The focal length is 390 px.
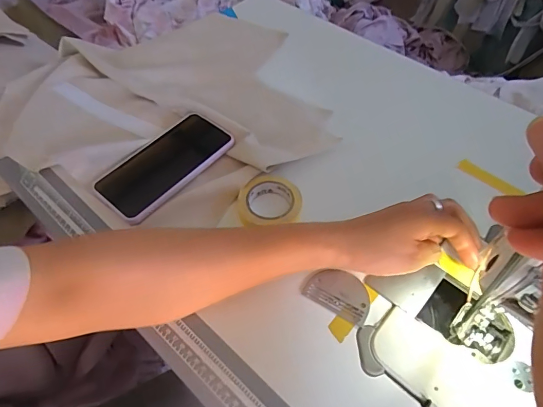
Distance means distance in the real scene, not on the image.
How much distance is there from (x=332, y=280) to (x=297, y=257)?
0.065m

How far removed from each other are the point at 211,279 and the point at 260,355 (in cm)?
8.1

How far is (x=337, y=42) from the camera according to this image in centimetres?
63.5

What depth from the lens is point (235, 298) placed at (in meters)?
0.368

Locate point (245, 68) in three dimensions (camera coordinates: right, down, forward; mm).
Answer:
(-40, -202, 577)

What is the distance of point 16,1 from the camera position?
1005mm

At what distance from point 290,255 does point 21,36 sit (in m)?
0.607

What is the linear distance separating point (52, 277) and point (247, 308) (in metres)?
0.167

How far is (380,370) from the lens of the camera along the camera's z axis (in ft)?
1.085

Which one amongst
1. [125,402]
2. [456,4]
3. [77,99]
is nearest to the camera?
[125,402]

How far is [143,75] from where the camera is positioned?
548 millimetres

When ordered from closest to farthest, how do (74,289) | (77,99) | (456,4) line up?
(74,289) → (77,99) → (456,4)

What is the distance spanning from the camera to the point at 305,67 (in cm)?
61.4

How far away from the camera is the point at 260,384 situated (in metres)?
0.327

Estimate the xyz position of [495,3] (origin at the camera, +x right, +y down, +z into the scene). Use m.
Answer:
(0.917, -0.820, 1.580)

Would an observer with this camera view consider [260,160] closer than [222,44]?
Yes

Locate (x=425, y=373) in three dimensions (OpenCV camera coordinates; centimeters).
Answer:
(13.1, 14.5, 32.9)

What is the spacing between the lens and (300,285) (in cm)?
37.4

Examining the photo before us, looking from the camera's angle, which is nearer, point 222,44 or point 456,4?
point 222,44

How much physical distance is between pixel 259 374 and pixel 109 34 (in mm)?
1063

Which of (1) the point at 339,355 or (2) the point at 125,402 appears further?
(2) the point at 125,402

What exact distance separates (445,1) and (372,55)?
146.0cm

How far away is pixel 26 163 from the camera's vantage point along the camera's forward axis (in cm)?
45.6
